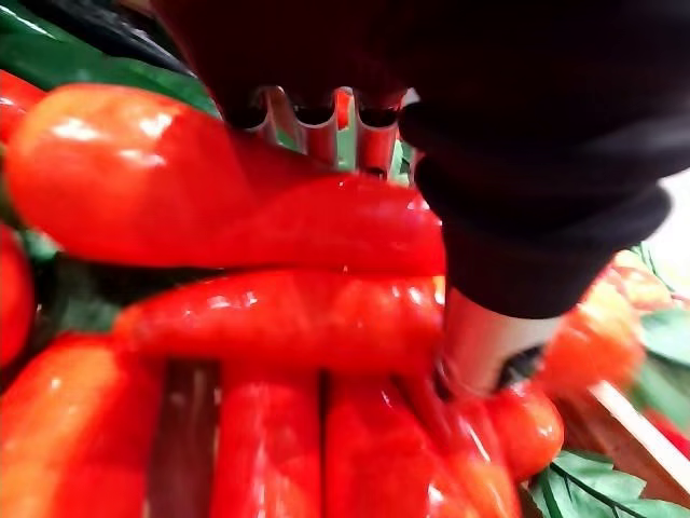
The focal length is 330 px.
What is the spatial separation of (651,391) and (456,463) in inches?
4.70

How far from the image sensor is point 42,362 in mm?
96

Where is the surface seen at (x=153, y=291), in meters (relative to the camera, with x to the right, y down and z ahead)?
(-0.078, 0.009, 0.127)

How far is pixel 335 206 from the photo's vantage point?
9.9cm

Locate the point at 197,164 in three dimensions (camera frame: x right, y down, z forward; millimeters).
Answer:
(-46, -31, 96)

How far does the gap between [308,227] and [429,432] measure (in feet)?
0.231

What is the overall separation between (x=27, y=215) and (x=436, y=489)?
0.446 ft

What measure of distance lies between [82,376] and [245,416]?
4.8 centimetres

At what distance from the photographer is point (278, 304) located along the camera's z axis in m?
0.099

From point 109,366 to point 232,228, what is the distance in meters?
0.056

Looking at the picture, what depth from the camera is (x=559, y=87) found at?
0.040m

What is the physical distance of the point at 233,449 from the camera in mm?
93

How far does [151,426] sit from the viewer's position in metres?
0.102

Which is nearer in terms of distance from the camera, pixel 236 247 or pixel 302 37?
pixel 302 37

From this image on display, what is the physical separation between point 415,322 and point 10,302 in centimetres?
12.2

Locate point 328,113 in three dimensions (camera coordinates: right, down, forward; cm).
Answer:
(-0.9, -5.2, 11.0)

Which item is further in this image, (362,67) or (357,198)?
(357,198)

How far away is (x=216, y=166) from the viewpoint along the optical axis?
0.314ft

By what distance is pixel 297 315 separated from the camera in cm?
9.8

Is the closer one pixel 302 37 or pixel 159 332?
pixel 302 37

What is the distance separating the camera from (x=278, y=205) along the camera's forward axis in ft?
0.318
